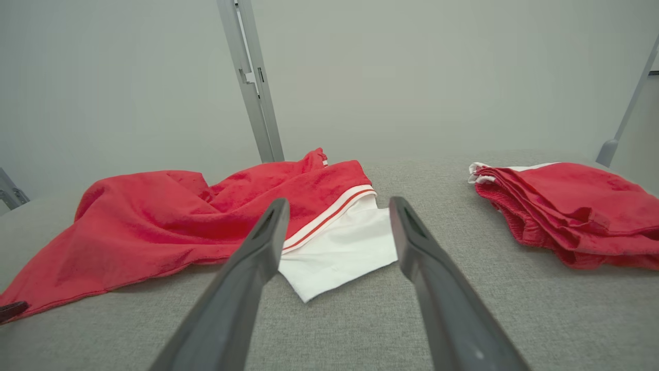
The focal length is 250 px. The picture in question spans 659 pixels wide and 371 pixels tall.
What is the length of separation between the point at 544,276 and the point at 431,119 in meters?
0.54

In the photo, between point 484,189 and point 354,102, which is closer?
point 484,189

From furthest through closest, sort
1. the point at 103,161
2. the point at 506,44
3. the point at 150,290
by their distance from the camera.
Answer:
the point at 103,161 > the point at 506,44 > the point at 150,290

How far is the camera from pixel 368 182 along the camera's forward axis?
1.011 feet

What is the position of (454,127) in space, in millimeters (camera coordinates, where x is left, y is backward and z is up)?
(-338, -681, 152)

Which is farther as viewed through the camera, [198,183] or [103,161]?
[103,161]

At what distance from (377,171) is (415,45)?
388 mm

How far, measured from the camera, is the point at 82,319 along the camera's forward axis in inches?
8.36

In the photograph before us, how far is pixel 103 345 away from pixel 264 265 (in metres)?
0.22

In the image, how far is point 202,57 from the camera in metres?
0.63

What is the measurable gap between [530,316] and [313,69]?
24.35 inches

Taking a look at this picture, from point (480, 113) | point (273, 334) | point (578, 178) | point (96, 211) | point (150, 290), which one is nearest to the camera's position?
point (273, 334)

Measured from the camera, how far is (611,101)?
0.62 metres

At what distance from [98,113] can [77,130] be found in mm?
112

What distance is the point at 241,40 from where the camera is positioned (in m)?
0.61

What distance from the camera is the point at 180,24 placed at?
1.958ft

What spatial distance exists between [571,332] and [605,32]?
753 millimetres

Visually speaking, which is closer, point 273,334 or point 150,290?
point 273,334

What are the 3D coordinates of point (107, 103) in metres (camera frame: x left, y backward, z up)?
(0.633, -0.705, 0.230)

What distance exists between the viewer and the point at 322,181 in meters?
0.30

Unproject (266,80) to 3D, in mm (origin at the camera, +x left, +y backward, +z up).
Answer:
(160, -650, 266)

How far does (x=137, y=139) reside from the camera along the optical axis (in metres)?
0.76

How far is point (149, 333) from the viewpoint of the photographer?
196 mm
